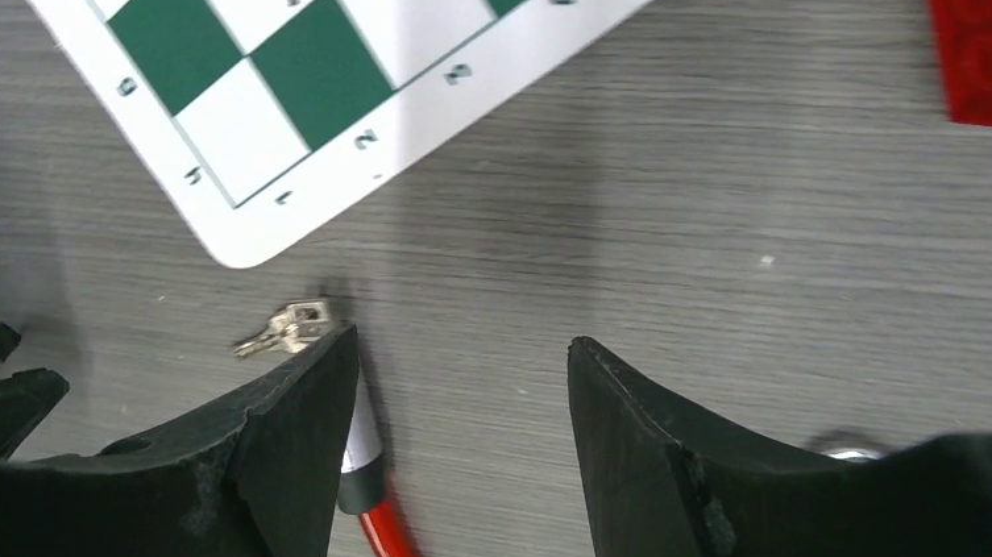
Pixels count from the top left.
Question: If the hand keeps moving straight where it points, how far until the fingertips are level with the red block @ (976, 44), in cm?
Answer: 4.8

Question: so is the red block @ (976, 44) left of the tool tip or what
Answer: no

